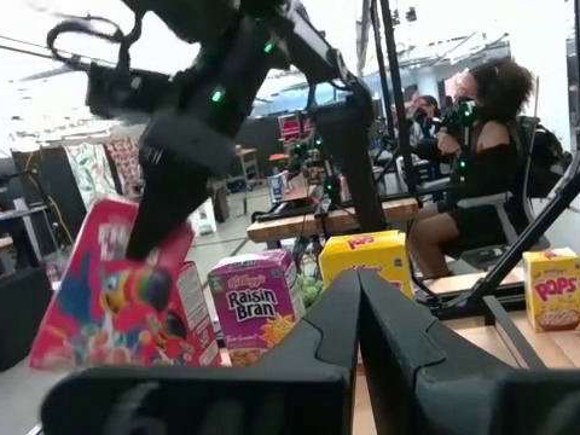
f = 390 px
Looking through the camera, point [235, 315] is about 14.4 in away.
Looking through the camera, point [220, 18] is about 11.3 in away.
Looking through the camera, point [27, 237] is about 142.2 in away.
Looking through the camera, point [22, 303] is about 119.3 in away.
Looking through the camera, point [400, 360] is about 2.5 in away.
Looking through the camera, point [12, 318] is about 115.5 in away.
